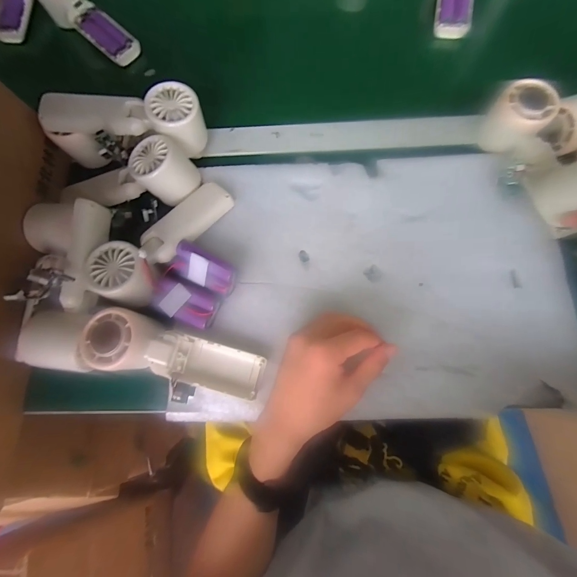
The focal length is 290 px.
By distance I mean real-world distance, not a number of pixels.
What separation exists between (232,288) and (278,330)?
0.217 feet

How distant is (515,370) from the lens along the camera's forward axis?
276 millimetres

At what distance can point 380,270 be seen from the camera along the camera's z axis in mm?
311

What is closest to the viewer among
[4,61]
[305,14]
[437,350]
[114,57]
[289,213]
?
[437,350]

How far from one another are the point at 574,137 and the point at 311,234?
0.929 feet

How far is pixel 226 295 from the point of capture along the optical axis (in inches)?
11.89

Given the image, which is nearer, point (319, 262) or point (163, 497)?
point (319, 262)

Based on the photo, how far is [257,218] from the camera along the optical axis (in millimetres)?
325

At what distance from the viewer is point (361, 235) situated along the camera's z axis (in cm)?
31.9

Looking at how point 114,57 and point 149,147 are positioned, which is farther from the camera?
point 114,57

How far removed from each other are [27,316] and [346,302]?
0.32 m

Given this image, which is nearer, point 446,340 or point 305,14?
point 446,340

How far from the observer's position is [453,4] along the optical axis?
0.38 meters

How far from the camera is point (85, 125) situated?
1.017 feet

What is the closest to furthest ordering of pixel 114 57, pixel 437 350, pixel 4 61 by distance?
pixel 437 350
pixel 114 57
pixel 4 61

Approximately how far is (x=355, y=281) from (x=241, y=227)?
0.457 feet

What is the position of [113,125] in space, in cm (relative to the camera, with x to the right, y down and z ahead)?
(-18.9, -17.7, 31.3)

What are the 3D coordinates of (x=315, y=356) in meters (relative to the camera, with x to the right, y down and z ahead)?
(0.022, 0.055, 0.232)

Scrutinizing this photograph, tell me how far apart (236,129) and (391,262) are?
0.26 meters

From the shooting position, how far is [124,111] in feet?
1.01

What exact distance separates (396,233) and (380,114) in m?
0.37

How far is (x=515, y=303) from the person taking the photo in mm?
293

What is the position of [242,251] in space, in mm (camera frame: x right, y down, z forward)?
(-51, -40, 317)
